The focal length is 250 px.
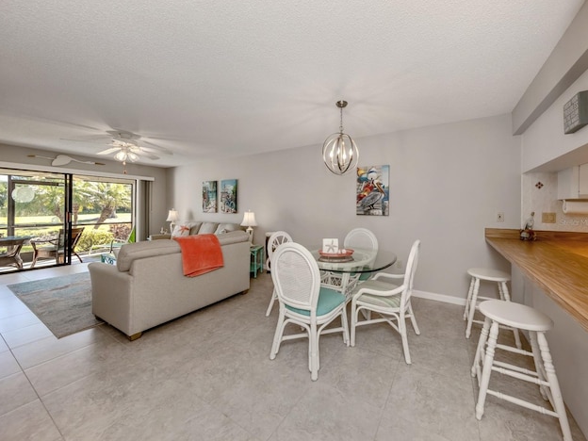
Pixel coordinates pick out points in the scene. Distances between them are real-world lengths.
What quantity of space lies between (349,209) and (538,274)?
261cm

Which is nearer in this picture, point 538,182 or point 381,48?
point 381,48

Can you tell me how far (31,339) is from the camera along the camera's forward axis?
90.5 inches

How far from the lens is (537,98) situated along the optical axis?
6.72 ft

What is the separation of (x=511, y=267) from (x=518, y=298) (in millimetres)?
386

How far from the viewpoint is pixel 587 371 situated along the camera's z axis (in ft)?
4.29

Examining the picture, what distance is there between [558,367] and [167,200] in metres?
7.54

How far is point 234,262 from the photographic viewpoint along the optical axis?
3.24 m

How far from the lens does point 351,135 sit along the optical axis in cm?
372

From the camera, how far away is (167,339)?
2301 millimetres

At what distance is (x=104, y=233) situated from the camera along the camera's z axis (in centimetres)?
612

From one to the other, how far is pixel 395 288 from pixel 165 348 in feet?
6.76

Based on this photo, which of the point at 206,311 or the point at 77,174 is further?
the point at 77,174

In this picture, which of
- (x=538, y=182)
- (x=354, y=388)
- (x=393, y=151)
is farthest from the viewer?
(x=393, y=151)

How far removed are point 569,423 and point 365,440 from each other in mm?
1214

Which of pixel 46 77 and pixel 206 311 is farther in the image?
pixel 206 311

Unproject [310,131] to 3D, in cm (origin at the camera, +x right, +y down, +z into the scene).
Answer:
(24, -128, 358)

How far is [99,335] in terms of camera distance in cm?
237

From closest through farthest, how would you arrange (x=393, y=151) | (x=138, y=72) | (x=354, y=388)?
1. (x=354, y=388)
2. (x=138, y=72)
3. (x=393, y=151)

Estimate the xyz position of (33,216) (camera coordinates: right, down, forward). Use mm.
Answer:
(-5054, -75, 4793)

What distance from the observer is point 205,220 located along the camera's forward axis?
5.97 meters

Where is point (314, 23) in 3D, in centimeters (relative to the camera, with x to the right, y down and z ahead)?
(12, -120, 152)

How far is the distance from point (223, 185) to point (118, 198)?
9.76 ft
